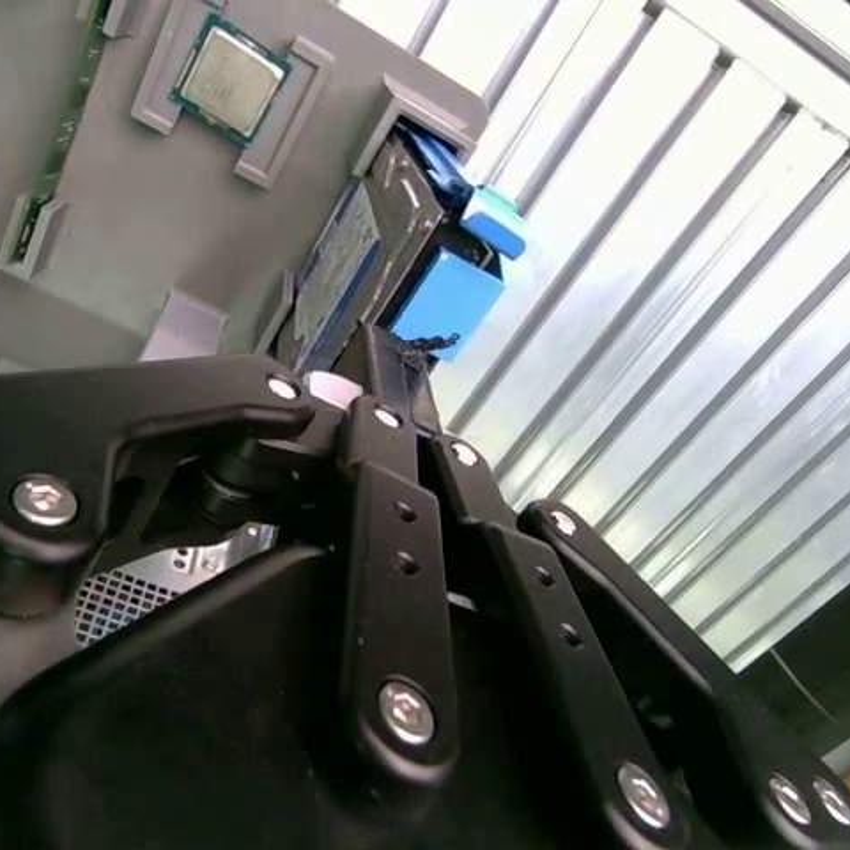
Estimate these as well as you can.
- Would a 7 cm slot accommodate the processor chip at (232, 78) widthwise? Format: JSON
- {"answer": true}
